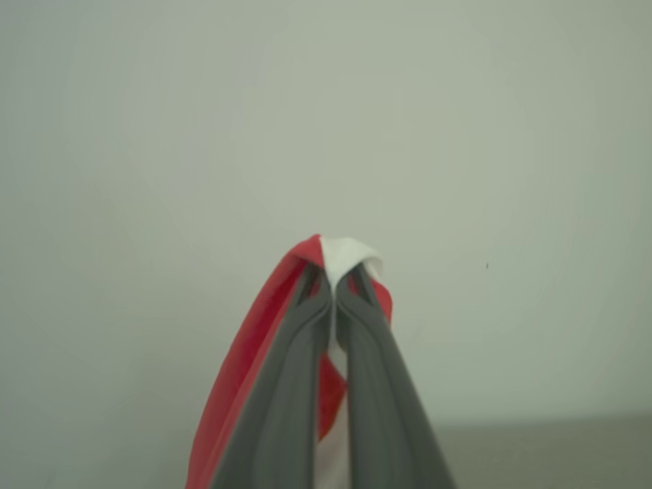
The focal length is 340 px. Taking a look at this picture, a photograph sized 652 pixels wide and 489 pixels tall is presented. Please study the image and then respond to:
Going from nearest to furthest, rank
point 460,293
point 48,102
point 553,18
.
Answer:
point 48,102
point 553,18
point 460,293

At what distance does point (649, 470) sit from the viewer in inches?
17.81

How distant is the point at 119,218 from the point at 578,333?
2.271 ft

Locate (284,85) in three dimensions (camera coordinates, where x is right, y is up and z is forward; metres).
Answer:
(-0.045, 0.175, 0.365)

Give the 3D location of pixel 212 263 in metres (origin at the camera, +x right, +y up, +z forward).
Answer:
(-0.143, -0.025, 0.421)

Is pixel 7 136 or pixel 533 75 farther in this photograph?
pixel 533 75

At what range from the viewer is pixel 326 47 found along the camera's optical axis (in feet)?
1.176

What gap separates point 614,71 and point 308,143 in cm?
39.3

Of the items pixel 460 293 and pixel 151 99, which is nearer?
pixel 151 99

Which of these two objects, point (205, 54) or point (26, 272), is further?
point (26, 272)

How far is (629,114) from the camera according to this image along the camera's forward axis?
434 mm

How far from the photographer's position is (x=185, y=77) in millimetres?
348

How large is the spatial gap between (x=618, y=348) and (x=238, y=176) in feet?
2.205

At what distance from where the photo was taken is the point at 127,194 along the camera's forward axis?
379 mm

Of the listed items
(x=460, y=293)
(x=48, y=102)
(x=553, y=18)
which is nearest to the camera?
(x=48, y=102)

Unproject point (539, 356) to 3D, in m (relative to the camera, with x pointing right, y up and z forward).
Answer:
(0.346, -0.182, 0.547)

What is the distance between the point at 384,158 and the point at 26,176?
0.410 meters

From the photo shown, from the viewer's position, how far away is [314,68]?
0.364 metres

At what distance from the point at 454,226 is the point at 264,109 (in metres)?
0.283

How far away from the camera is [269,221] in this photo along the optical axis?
41.4 centimetres

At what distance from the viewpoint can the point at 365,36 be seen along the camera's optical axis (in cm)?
36.0

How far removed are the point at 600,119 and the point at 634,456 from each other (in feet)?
1.601

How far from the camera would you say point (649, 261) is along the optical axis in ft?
1.706
